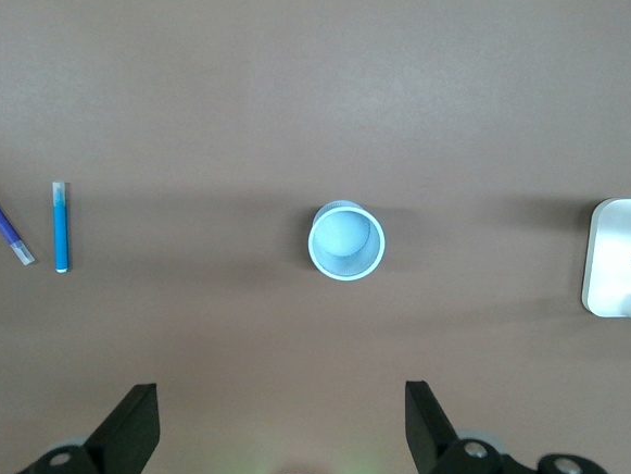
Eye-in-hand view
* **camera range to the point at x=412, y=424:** 0.14 meters
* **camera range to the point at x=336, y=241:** 0.59 meters
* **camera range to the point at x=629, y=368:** 0.63 meters
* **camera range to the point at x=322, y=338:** 0.63 meters
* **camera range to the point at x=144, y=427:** 0.14 meters
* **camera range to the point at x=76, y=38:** 0.54 meters
